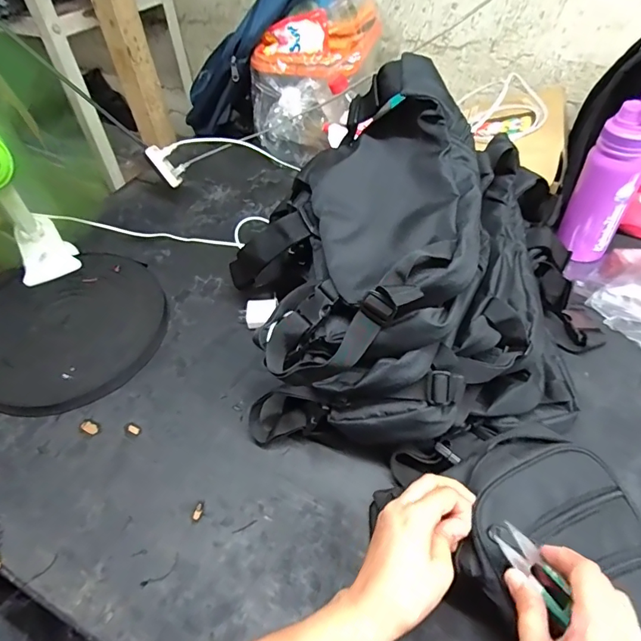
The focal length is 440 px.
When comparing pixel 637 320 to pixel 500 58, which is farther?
pixel 500 58

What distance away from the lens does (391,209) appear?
49.4cm

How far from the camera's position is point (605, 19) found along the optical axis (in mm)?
905

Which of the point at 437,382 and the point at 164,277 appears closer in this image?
the point at 437,382

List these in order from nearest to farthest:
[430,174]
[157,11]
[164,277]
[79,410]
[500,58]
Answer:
[430,174] → [79,410] → [164,277] → [500,58] → [157,11]

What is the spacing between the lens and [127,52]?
3.362 ft

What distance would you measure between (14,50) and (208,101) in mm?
426

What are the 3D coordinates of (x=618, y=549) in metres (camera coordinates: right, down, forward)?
(0.248, 0.191, 0.369)

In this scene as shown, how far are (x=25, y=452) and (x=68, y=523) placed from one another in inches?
4.62

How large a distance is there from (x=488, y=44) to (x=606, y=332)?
0.78m

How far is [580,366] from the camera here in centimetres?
59.8

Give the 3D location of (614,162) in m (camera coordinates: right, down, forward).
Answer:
(0.412, -0.222, 0.621)

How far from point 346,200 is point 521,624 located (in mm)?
419

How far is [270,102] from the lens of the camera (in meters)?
0.93

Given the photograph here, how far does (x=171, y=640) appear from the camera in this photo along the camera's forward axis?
0.41 meters

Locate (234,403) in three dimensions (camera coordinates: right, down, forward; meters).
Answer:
(-0.113, 0.109, 0.583)

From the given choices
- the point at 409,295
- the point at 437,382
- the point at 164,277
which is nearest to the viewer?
the point at 409,295

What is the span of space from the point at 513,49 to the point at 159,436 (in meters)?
1.10

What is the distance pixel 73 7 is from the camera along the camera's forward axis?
107.7 cm

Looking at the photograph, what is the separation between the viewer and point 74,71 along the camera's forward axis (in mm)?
1137

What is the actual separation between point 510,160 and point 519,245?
0.350ft

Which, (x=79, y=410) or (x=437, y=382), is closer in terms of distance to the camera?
(x=437, y=382)

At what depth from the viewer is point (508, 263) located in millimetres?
512
